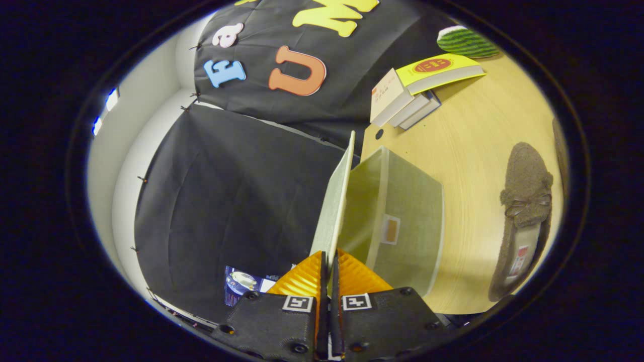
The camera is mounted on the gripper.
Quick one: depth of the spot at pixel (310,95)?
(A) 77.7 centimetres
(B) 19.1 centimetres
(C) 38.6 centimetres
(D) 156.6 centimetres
A

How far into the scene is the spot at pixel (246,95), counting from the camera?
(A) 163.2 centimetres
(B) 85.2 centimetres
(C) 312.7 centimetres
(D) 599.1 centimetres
B

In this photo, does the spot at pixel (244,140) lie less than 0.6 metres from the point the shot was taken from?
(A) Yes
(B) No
B

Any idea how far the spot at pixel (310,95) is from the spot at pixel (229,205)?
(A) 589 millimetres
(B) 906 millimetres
B

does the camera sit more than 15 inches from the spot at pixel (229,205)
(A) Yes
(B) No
A

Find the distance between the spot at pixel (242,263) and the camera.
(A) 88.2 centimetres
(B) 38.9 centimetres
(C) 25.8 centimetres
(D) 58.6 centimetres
A

